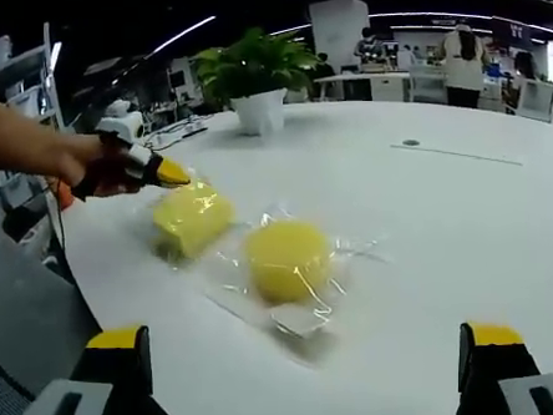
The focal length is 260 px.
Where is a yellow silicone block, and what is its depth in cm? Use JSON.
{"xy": [290, 249], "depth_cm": 22.8}
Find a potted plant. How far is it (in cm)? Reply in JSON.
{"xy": [248, 75], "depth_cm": 65.5}
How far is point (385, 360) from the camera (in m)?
0.163
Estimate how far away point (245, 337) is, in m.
0.199
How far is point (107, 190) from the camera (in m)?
0.307
